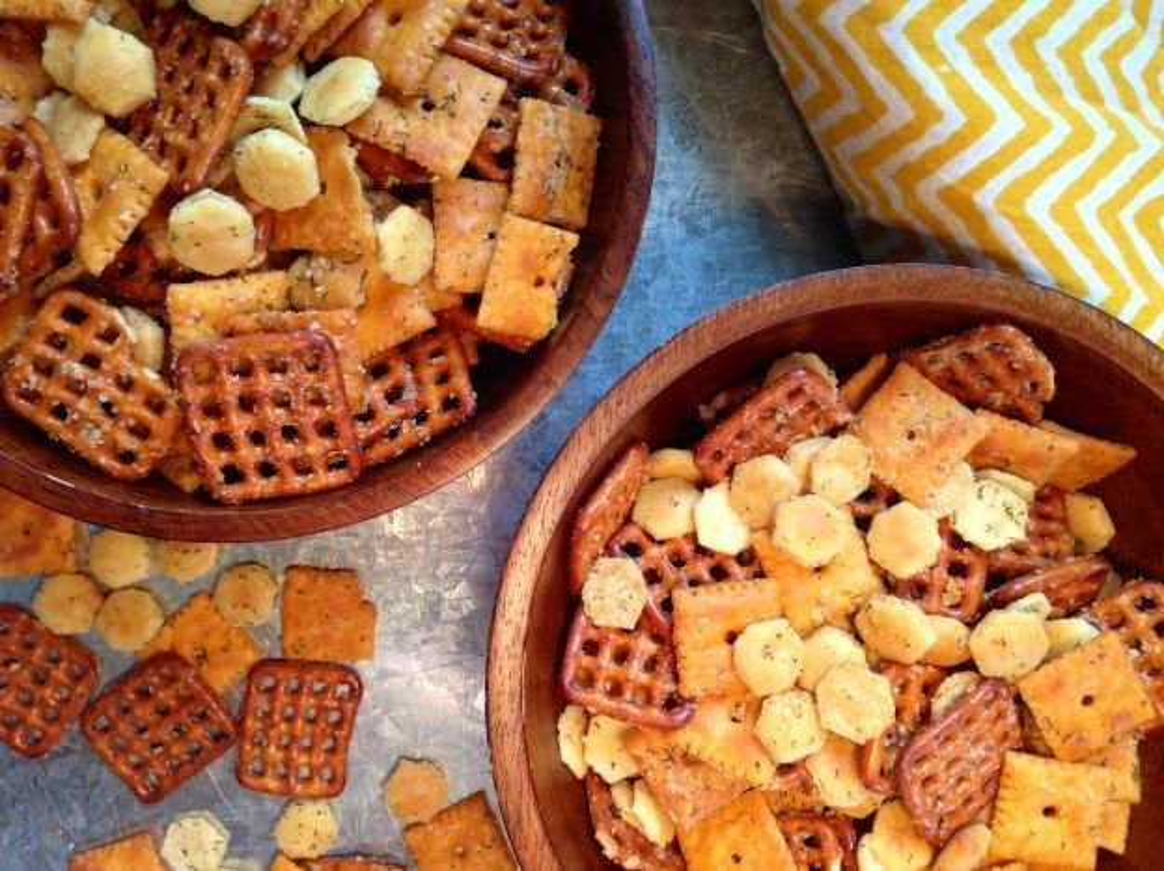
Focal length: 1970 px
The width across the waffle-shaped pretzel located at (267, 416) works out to 0.04 m.
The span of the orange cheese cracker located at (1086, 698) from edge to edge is 0.02 m.
